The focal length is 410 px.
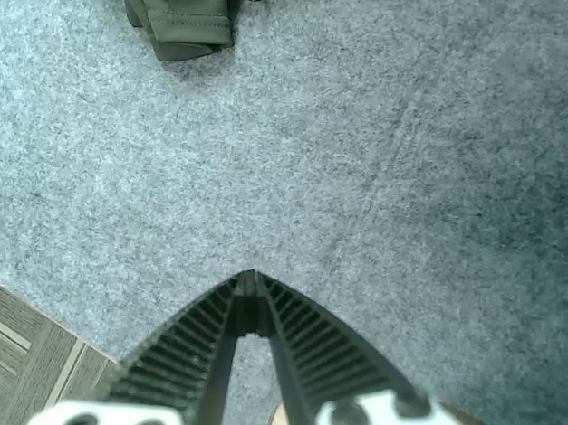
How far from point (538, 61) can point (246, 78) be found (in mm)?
177

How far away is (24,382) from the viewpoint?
3.583 ft

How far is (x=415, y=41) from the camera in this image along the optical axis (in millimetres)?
254

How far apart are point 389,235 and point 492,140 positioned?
8.2 centimetres

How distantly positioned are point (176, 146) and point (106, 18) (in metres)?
0.110

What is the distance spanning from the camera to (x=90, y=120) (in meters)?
0.302

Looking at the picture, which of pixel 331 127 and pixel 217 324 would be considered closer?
pixel 217 324

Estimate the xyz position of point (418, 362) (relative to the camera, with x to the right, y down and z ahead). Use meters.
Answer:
(0.080, 0.090, 0.247)

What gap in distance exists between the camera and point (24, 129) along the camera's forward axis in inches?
12.36

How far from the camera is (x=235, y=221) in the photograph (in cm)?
27.8

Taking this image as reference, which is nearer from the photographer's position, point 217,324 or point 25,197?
point 217,324

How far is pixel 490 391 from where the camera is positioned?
23.9 centimetres

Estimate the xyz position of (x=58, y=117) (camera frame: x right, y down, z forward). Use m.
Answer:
(-0.170, -0.072, 0.307)

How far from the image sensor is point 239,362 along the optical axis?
0.908ft

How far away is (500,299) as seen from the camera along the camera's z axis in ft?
0.795

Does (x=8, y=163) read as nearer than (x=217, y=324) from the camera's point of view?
No

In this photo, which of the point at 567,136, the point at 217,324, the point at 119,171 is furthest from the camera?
the point at 119,171

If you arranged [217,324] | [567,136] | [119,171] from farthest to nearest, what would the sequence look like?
1. [119,171]
2. [567,136]
3. [217,324]

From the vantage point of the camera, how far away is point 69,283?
304mm

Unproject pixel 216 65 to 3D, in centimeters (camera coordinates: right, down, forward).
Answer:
(-4.6, -10.1, 28.2)

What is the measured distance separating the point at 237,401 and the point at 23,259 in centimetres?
19.5

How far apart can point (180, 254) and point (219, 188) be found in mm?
54

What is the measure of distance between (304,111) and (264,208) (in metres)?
0.069
